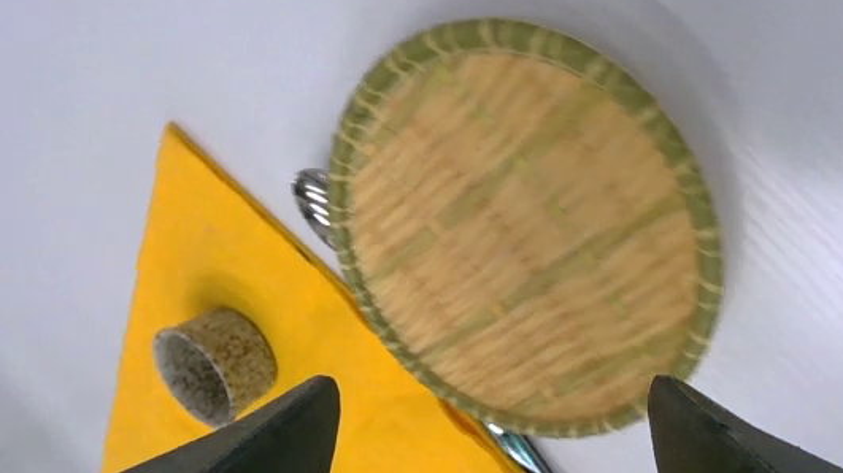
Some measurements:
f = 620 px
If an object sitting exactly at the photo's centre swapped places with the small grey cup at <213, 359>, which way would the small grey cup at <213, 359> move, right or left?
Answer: right
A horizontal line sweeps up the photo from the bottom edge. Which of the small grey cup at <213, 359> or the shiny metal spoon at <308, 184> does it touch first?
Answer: the small grey cup
